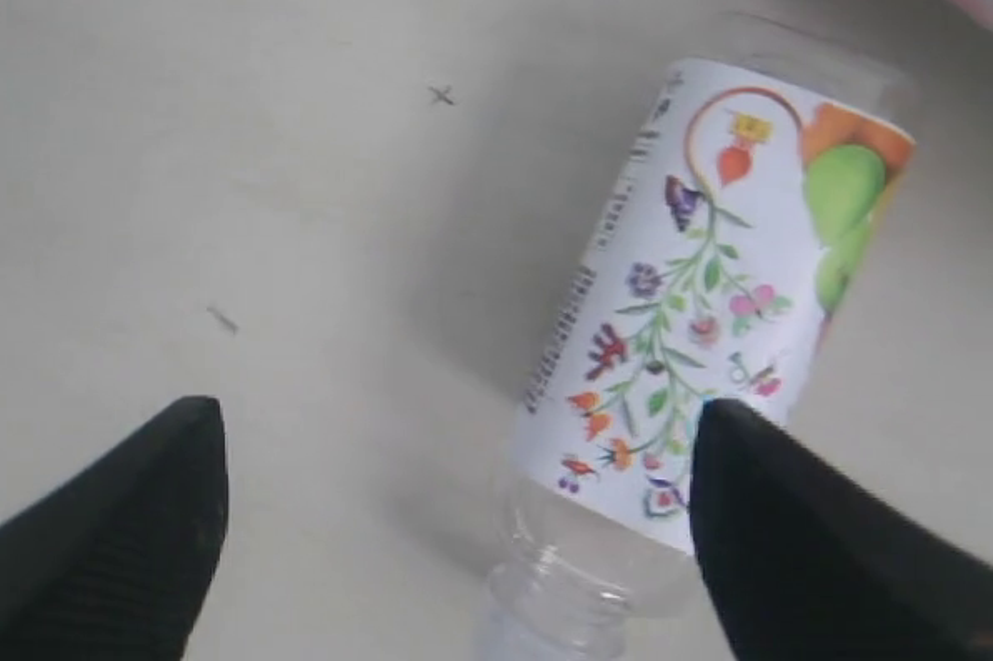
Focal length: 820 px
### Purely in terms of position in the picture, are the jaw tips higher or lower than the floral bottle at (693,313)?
The jaw tips are lower in the picture.

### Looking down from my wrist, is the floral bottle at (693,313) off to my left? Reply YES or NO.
NO

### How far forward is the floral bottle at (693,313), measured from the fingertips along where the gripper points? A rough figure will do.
It's 3 inches.

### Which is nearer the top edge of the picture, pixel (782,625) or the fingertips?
The fingertips are closer to the top edge than pixel (782,625).

